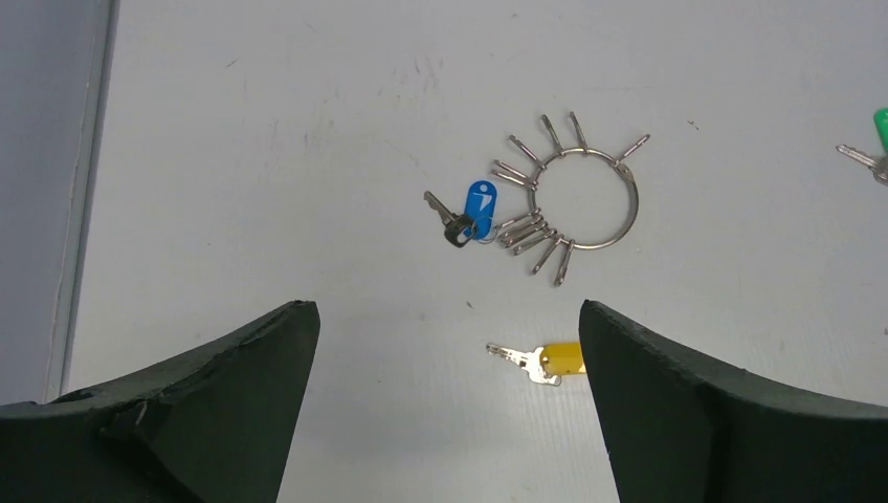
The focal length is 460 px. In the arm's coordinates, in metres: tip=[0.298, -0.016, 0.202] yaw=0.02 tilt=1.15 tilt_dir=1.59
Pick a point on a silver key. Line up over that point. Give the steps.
Silver key: pixel (528, 361)
Going straight down, the gripper lands at: (448, 350)
Error right in the picture ≈ 0.058 m
Error up in the picture ≈ -0.007 m
Picture right, in the arm's axes = (cos(yaw), sin(yaw)) = (cos(0.02), sin(0.02)) = (1.000, 0.020)
Picture up, in the arm's axes = (-sin(yaw), cos(yaw)) = (-0.020, 1.000)
Move = error right × picture right + error up × picture up = 0.058 × (1.000, 0.020) + (-0.007) × (-0.020, 1.000) = (0.058, -0.006) m
New position = tip + move = (0.298, -0.016) + (0.058, -0.006) = (0.356, -0.022) m
Length of the move = √(0.058² + (-0.006)²) = 0.058 m
Lined up to begin with (within 0.02 m)? 0.058 ≥ 0.02, so no
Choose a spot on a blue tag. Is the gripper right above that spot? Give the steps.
Blue tag: pixel (482, 191)
Going straight down, the gripper lands at: (448, 350)
Error right in the picture ≈ 0.026 m
Error up in the picture ≈ 0.122 m
Picture right, in the arm's axes = (cos(yaw), sin(yaw)) = (cos(0.02), sin(0.02)) = (1.000, 0.020)
Picture up, in the arm's axes = (-sin(yaw), cos(yaw)) = (-0.020, 1.000)
Move = error right × picture right + error up × picture up = 0.026 × (1.000, 0.020) + 0.122 × (-0.020, 1.000) = (0.024, 0.123) m
New position = tip + move = (0.298, -0.016) + (0.024, 0.123) = (0.322, 0.107) m
Length of the move = √(0.024² + 0.123²) = 0.125 m
Lined up (within 0.02 m)? 0.125 ≥ 0.02, so no
